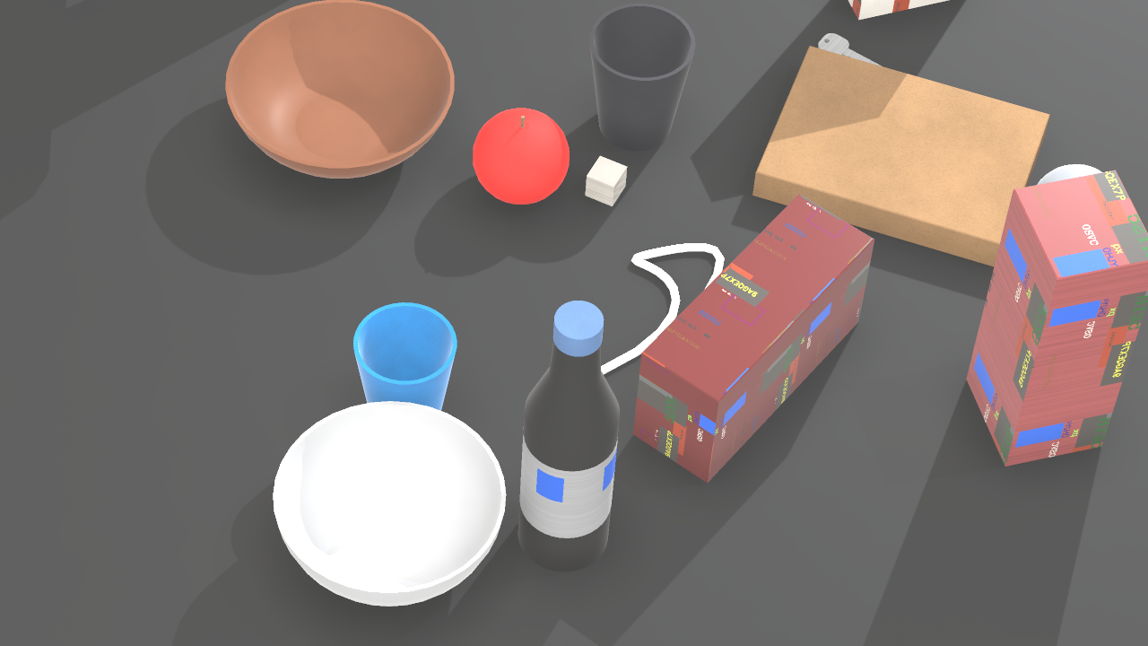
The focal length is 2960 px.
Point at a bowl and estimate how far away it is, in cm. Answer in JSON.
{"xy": [389, 501], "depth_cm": 197.2}
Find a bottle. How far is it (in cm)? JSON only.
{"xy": [569, 448], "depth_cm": 184.0}
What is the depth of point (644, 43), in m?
2.172
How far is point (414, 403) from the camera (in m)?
1.967
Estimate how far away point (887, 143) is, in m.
2.159
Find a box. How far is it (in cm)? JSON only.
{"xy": [752, 337], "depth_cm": 195.9}
